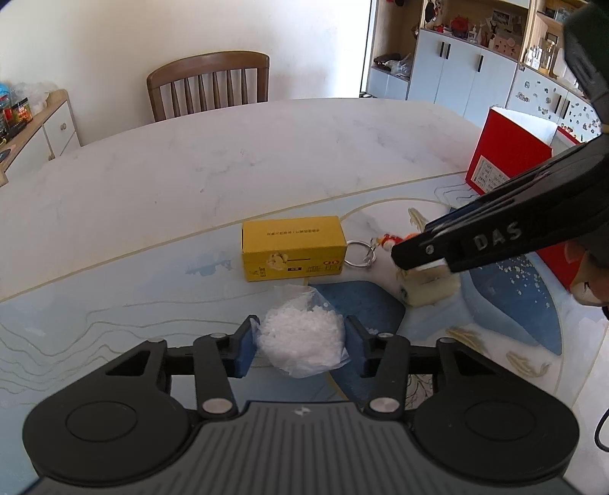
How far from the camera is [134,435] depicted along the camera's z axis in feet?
0.143

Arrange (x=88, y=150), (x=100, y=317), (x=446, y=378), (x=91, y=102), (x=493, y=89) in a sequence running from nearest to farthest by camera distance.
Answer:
(x=446, y=378) < (x=100, y=317) < (x=88, y=150) < (x=91, y=102) < (x=493, y=89)

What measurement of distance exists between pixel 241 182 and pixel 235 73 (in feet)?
2.878

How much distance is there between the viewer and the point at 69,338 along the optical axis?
0.152 meters

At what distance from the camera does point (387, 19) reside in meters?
2.125

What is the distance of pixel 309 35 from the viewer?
3.074 feet

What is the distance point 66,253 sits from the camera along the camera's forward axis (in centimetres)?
20.6

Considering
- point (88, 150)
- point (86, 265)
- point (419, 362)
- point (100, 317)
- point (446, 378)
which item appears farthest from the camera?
point (88, 150)

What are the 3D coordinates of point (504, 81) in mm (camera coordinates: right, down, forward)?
(1430, -1225, 1361)

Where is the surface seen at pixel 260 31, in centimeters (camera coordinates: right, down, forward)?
(-16.3, -86.4, 85.3)

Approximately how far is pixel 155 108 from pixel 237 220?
855mm

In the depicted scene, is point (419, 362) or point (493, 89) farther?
point (493, 89)

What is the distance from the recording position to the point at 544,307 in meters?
0.192

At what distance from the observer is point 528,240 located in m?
0.088

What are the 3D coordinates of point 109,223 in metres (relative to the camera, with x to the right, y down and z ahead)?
(-0.190, -0.030, 0.234)

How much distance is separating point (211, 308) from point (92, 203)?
8.35 inches

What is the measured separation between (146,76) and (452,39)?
2.210 metres

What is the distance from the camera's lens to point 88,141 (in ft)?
2.692

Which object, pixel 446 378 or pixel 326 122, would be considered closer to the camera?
pixel 446 378

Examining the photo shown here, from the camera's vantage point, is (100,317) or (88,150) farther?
(88,150)

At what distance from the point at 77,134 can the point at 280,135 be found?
0.983m

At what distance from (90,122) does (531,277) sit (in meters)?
1.290

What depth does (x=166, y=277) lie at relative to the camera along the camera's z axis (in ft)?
0.649
